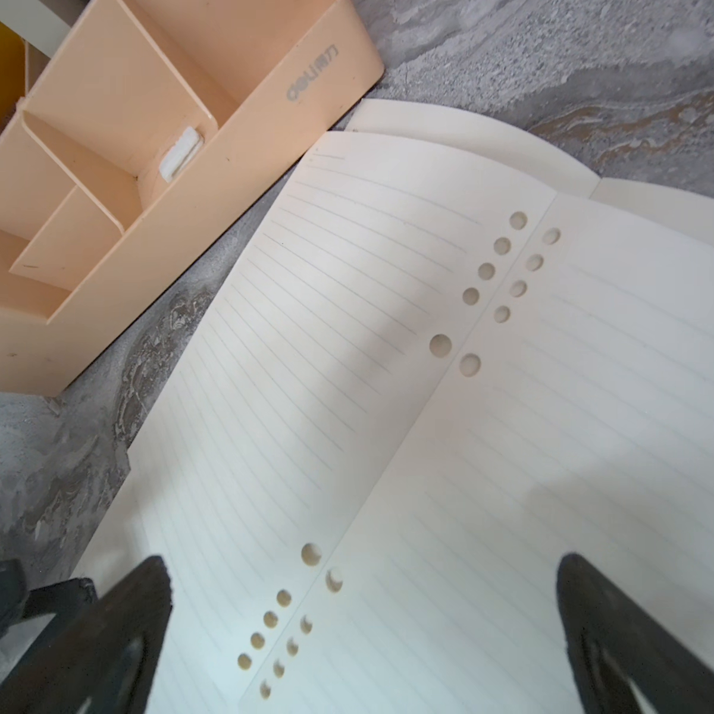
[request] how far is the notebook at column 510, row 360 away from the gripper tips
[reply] The notebook at column 510, row 360 is 0.087 m away.
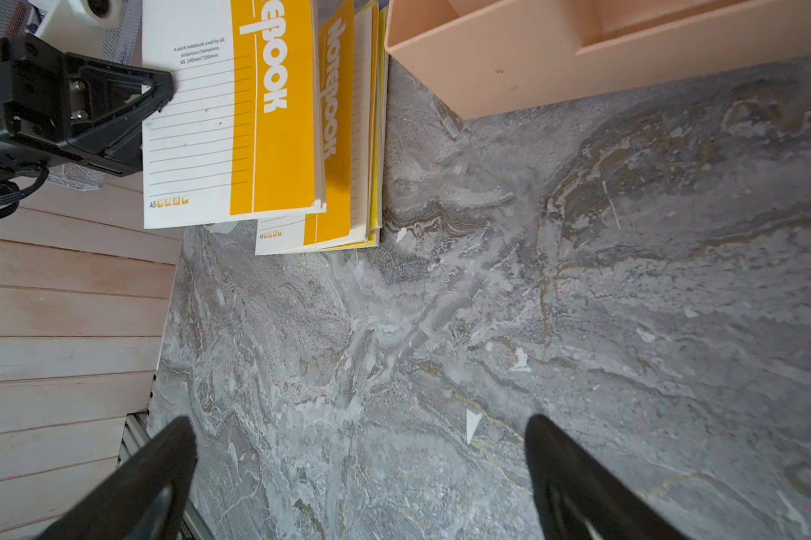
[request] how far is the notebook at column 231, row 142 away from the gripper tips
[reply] The notebook at column 231, row 142 is 0.204 m away.
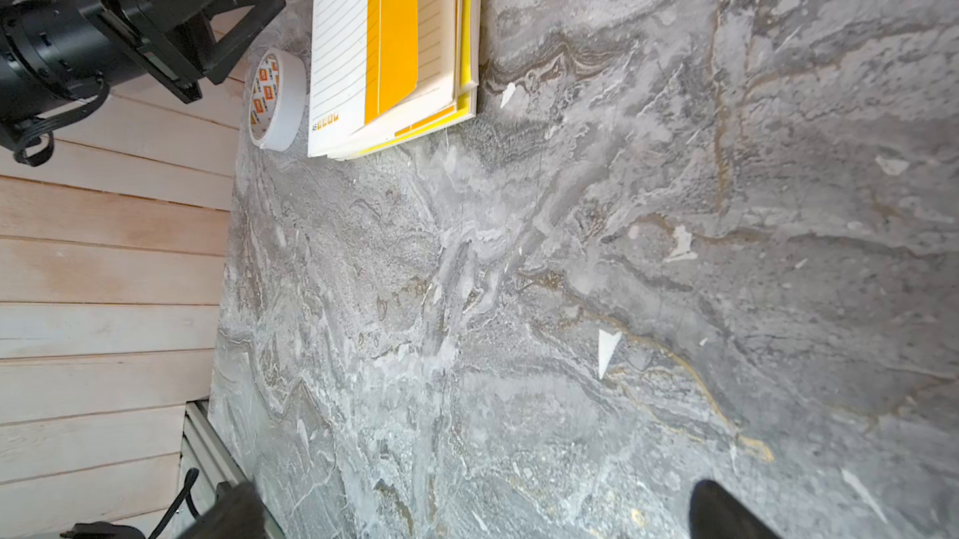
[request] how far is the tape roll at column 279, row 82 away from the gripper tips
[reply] The tape roll at column 279, row 82 is 0.436 m away.
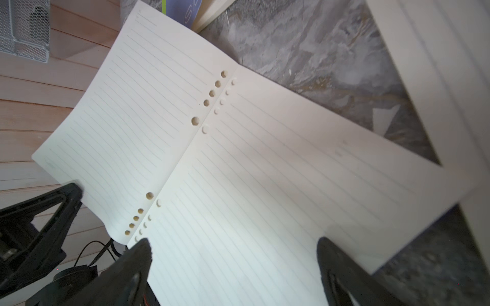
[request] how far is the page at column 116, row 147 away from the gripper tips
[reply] The page at column 116, row 147 is 0.161 m away.
